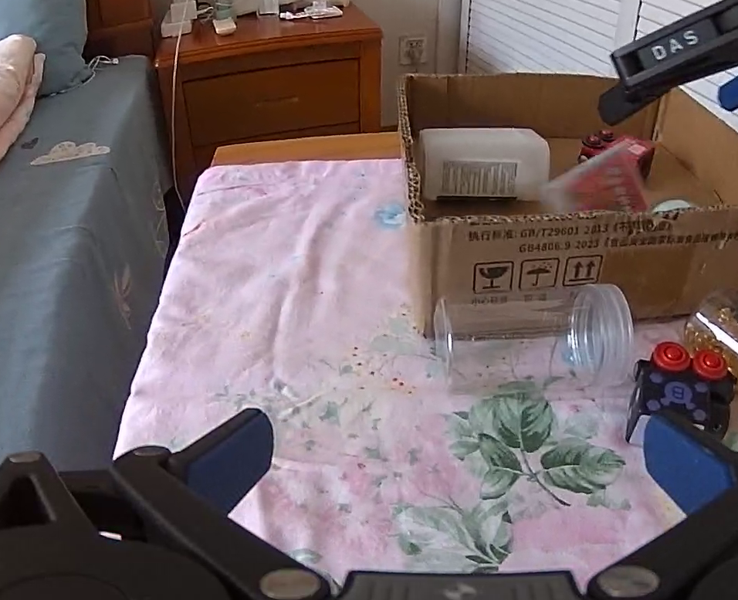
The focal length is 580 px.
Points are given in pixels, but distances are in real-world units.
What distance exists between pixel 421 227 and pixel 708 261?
6.49 inches

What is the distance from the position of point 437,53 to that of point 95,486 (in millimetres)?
1671

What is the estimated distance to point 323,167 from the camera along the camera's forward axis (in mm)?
474

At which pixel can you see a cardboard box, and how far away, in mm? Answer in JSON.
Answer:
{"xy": [620, 254], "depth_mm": 277}

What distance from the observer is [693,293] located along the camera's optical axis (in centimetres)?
29.5

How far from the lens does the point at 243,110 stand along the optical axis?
44.85 inches

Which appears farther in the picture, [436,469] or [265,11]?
[265,11]

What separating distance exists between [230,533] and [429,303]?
0.227 m

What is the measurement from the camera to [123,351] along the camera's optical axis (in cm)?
65.2

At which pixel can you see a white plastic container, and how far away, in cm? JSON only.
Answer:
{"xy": [482, 162], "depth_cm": 35.7}

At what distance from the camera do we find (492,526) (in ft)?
0.744

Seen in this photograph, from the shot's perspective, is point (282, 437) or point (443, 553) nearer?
point (443, 553)

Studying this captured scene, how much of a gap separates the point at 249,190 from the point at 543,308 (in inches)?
10.28

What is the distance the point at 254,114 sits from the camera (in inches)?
45.42

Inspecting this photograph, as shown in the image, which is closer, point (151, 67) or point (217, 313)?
point (217, 313)

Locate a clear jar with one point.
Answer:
(532,331)

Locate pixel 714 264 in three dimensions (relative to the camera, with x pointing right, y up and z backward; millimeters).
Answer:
(193, 19, -282)

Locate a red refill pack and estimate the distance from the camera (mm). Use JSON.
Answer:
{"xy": [600, 183], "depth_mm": 337}

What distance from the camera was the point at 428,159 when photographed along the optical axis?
360 millimetres

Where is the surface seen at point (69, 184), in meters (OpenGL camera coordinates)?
(-0.402, 0.145, -0.679)

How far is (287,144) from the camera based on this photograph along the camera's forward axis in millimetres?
520
